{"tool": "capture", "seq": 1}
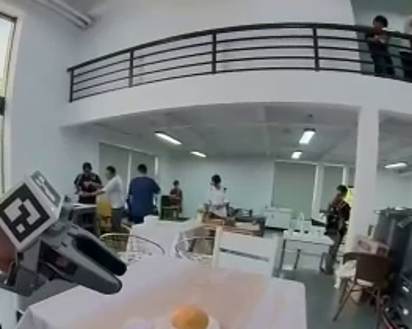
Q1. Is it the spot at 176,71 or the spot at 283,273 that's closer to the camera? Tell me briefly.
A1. The spot at 283,273, it seems.

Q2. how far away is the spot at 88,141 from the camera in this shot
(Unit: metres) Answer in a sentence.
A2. I'd estimate 5.07m.

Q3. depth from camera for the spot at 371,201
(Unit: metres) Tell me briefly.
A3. 2.79m, roughly.

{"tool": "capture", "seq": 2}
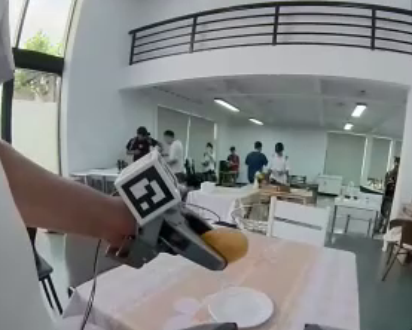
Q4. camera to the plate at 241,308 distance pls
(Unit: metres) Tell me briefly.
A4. Looks like 0.44m.

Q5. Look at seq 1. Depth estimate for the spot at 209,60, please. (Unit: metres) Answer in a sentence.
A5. Its depth is about 3.76m.

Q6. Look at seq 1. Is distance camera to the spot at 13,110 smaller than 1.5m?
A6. no

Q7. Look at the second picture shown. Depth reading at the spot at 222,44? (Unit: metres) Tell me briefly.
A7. 3.74m.

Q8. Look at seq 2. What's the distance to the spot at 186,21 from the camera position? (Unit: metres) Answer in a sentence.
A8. It's 4.08m away.

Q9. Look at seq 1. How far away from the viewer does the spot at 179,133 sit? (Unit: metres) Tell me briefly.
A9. 5.52m or so.

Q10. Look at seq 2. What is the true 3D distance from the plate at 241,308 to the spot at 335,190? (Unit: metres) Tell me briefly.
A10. 5.49m or so.

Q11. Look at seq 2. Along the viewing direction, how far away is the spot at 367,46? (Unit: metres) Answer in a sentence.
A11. Its depth is about 2.61m.

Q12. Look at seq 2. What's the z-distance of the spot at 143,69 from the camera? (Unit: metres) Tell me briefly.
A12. 4.49m from the camera.

